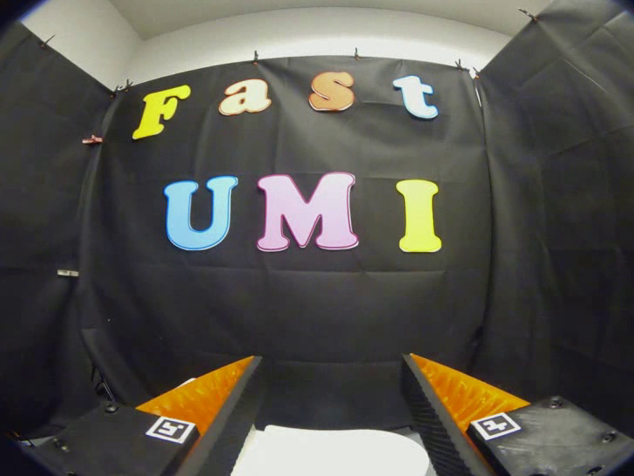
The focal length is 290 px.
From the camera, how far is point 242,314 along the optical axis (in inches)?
38.07

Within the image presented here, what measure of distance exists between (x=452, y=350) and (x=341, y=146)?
101.8 centimetres

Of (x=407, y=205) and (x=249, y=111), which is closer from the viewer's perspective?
(x=407, y=205)

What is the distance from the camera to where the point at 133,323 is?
1.00m

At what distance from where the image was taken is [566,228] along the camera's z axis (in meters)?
0.66

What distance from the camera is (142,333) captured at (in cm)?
99.1

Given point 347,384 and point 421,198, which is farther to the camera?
point 421,198

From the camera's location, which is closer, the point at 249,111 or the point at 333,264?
the point at 333,264

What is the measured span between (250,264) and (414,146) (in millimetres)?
839

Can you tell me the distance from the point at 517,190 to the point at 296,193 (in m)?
0.87

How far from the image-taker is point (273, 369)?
0.93m

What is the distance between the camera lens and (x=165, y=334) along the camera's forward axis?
98.1cm

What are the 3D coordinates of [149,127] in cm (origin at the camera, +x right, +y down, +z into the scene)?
(-84.2, -62.8, 114.5)

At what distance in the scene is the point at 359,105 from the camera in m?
1.13

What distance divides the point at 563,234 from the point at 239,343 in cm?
121.4

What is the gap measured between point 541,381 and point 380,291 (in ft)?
2.32

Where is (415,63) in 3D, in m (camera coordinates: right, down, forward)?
(0.515, -1.102, 1.212)

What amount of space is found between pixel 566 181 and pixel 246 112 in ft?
4.27

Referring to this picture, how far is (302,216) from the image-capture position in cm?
100.7

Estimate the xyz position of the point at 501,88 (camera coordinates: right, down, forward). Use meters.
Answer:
(0.854, -0.830, 0.965)

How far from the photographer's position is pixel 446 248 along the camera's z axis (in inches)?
38.65
